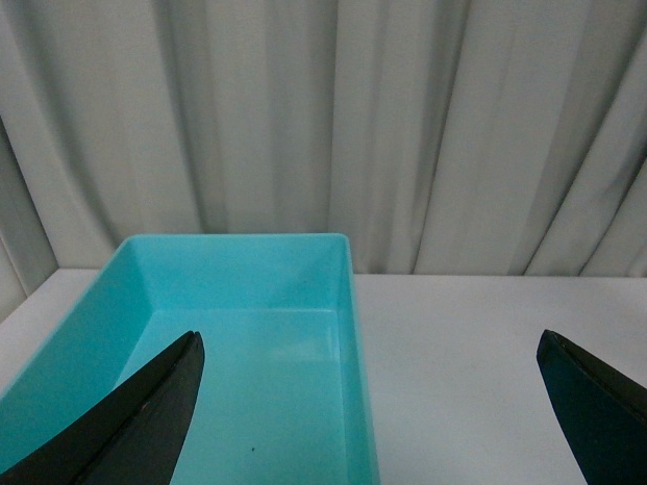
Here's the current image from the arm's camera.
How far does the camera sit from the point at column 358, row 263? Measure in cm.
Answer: 56.0 cm
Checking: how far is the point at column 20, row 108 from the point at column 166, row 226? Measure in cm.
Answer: 19.2 cm
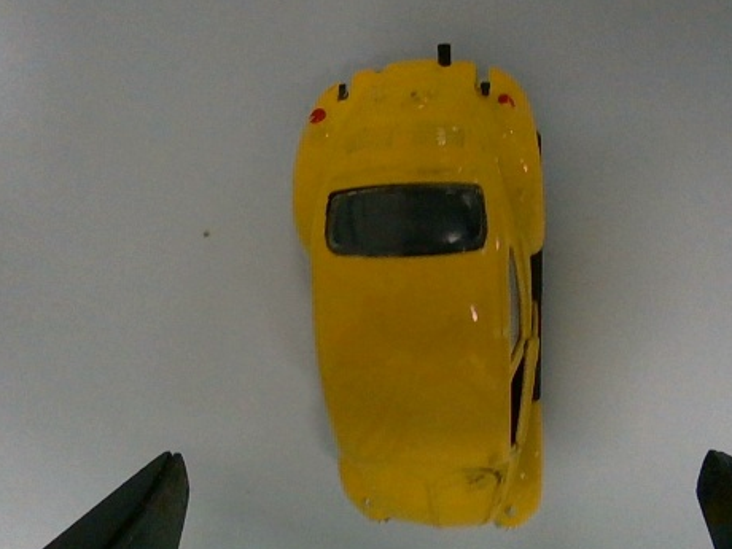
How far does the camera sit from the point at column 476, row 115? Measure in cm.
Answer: 10.3 cm
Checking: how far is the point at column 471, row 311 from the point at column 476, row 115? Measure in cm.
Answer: 3.1 cm
